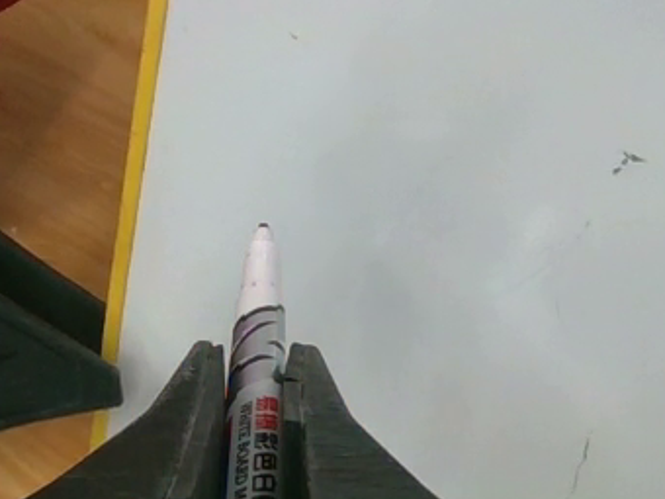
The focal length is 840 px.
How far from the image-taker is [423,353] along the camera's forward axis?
249mm

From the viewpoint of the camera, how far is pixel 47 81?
1.648ft

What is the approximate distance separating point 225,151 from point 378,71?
0.051 m

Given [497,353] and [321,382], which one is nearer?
[321,382]

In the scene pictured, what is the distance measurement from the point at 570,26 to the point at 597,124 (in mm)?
25

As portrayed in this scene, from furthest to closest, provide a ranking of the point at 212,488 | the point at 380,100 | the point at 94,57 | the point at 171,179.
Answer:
the point at 94,57 > the point at 171,179 > the point at 380,100 > the point at 212,488

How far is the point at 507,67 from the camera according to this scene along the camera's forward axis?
0.714ft

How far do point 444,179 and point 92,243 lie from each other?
0.268m

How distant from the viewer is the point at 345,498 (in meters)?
0.083

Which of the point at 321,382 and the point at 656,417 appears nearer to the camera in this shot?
the point at 321,382

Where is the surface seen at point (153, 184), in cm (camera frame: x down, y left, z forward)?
(-2.0, 5.5, 25.5)

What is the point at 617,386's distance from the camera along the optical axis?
23.5 cm

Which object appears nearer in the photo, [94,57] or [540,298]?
[540,298]

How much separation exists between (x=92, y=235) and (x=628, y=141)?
311 mm

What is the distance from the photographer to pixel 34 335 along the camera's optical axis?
236mm

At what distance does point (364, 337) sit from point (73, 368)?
86 mm

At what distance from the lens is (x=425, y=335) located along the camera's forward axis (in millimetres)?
246

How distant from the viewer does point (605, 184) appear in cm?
21.9

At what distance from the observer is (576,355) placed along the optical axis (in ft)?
0.773

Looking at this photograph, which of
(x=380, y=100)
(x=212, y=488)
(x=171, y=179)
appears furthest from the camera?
(x=171, y=179)

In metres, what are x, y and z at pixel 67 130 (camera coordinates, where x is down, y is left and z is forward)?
(-0.070, 0.155, 0.484)

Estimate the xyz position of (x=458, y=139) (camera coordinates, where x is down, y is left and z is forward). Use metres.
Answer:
(-0.029, -0.033, 0.226)
